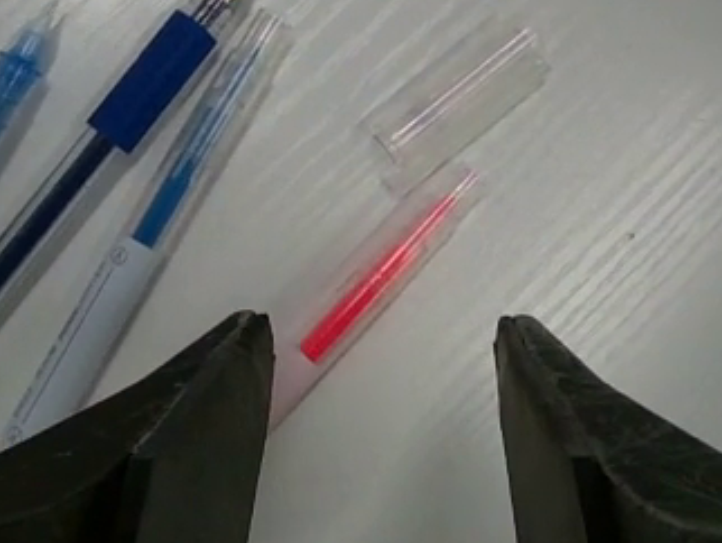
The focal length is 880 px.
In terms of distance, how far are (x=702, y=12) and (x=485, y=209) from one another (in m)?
0.068

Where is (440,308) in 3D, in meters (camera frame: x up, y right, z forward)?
(-0.008, 0.017, 0.190)

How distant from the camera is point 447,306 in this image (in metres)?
0.190

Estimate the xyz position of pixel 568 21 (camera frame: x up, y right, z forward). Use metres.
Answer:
(0.055, 0.046, 0.189)

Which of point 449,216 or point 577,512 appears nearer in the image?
point 577,512

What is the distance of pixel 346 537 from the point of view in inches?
7.52

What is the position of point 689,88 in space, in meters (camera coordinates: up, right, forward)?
(0.042, 0.075, 0.194)

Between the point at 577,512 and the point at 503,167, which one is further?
the point at 503,167

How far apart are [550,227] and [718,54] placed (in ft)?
0.185

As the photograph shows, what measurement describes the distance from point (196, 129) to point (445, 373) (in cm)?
7.4

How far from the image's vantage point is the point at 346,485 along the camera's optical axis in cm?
19.0

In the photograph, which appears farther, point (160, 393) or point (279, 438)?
point (279, 438)

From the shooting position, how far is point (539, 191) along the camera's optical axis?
0.191 meters

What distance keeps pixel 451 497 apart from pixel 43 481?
0.415 ft

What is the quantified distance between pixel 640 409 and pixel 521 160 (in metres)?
0.100

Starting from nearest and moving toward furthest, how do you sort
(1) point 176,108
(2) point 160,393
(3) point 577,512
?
(3) point 577,512, (2) point 160,393, (1) point 176,108

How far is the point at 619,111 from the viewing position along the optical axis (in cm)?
19.2

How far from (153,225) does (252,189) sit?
2.1 cm

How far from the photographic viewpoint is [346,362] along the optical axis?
0.188 metres

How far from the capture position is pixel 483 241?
190 millimetres

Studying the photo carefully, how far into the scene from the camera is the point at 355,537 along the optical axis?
7.53 inches

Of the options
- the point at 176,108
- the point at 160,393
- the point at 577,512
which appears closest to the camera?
the point at 577,512

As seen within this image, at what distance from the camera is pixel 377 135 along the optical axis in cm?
18.5
